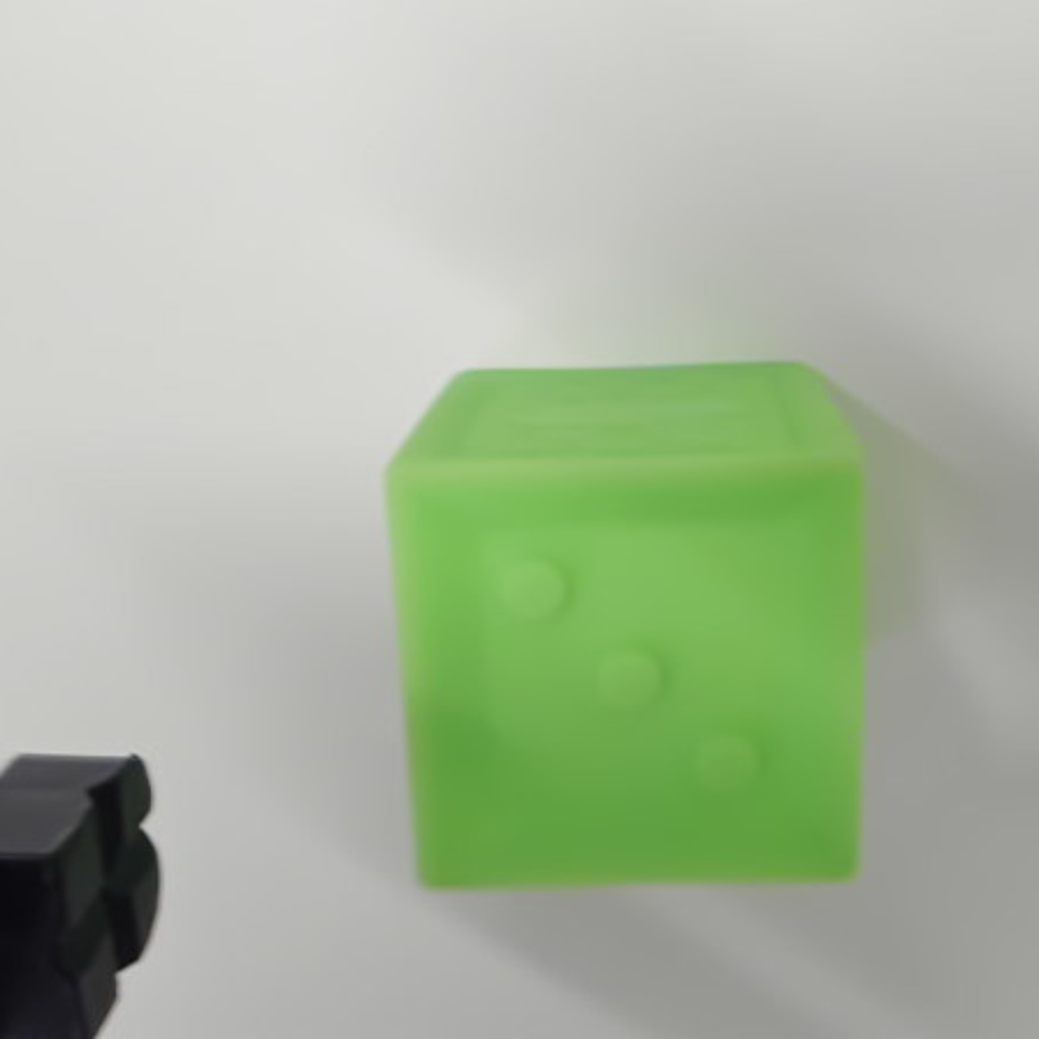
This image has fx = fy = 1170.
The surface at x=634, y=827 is 2.0 inches above the work surface.
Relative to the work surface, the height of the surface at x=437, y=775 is 2.0 inches.
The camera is 6.8 inches above the work surface.
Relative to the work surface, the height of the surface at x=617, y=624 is 2.1 inches.
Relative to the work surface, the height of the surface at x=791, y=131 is 0.0 inches.
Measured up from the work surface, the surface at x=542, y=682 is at 2.0 inches.
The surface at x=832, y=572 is 2.1 inches above the work surface.
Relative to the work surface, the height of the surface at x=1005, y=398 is 0.0 inches.
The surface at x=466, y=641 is 2.1 inches above the work surface.
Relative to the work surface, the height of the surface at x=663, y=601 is 2.1 inches.
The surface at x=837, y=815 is 2.0 inches above the work surface.
